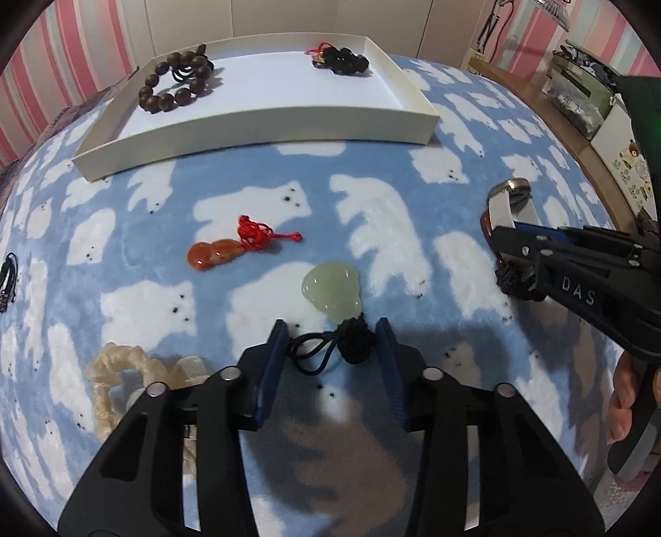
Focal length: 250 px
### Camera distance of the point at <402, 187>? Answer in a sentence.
The z-distance from the camera to the point at <402, 187> is 181 mm.

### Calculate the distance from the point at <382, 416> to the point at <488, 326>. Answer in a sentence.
The point at <488, 326> lies at a distance from the point at <382, 416> of about 90 mm.

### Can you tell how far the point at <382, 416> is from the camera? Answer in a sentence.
The point at <382, 416> sits 114 mm from the camera.

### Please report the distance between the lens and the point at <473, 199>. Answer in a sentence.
Relative to the camera, the point at <473, 199> sits at a depth of 188 mm.

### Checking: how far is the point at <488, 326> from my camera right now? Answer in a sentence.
The point at <488, 326> is at a depth of 141 mm.

